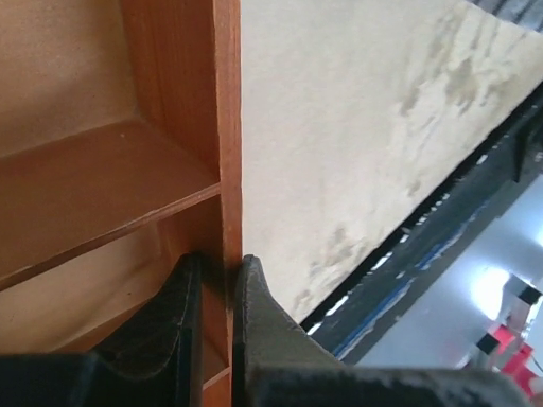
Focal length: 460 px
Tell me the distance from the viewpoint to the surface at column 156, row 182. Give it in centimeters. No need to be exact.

11

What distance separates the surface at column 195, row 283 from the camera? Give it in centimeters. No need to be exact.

11

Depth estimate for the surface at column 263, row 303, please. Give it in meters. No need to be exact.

0.10

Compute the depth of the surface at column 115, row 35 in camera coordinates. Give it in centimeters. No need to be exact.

12

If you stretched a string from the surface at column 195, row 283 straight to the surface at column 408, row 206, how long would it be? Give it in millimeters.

237

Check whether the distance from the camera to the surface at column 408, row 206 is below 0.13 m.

Nope.

